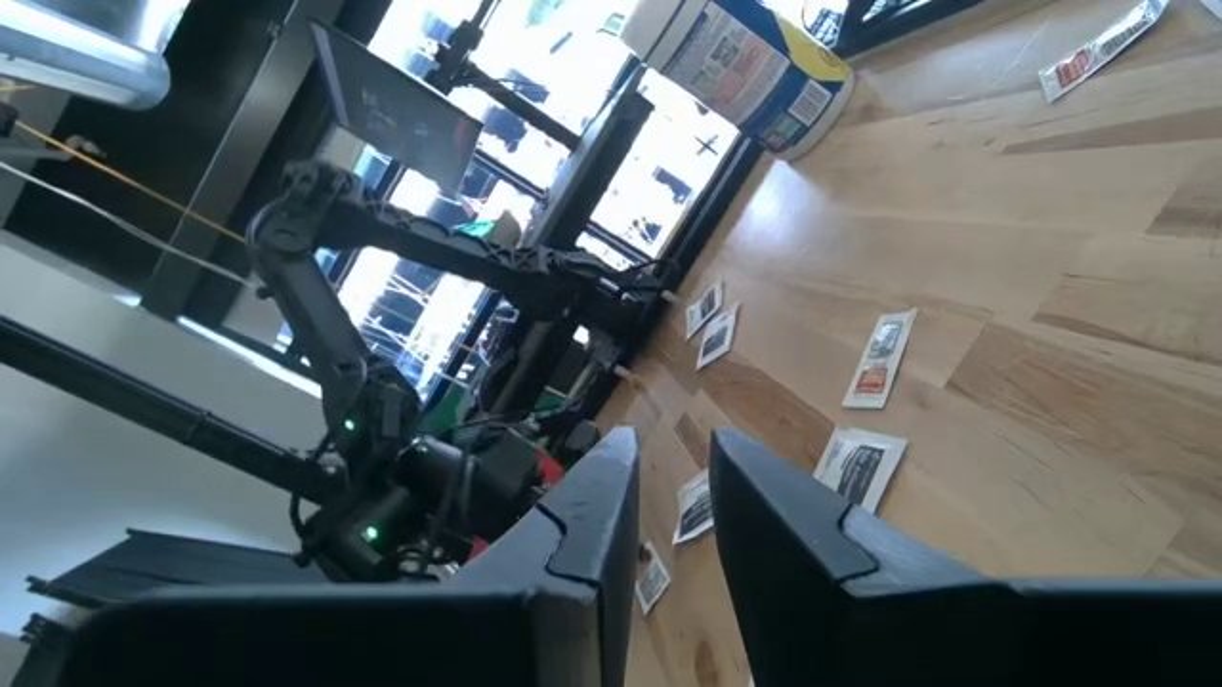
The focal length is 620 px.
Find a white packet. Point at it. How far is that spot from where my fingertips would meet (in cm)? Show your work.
Where the fingertips would meet: pixel (683, 452), depth ≈ 10.9 cm
White packet: pixel (871, 382), depth ≈ 34.3 cm
Forward = object depth − fingertip depth = 34.3 − 10.9 = 23.4 cm
Right of the fingertips ≈ 12.7 cm
Down from the fingertips ≈ 0.1 cm
Straight-line distance = √(forward² + right² + down²) = √(23.4² + 12.7² + 0.1²) = 26.6 cm
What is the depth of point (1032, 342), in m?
0.264
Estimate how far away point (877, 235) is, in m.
0.415
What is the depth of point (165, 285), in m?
2.414
